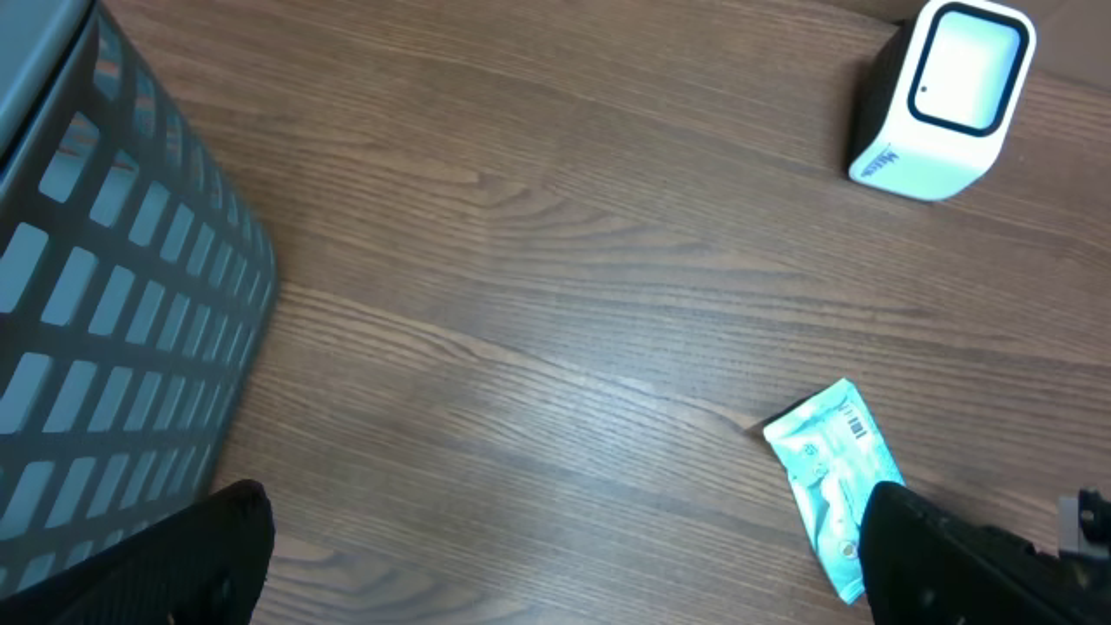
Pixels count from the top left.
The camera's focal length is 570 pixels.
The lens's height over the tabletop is 15.8 in.
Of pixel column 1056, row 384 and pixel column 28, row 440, pixel column 28, row 440 is higher.
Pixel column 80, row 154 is 8.9 in above the tabletop.
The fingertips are 11.9 in off the tabletop.
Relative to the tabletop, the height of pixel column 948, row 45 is 3.1 in.
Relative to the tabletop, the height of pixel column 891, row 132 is 2.2 in.
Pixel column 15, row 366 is 8.4 in above the tabletop.
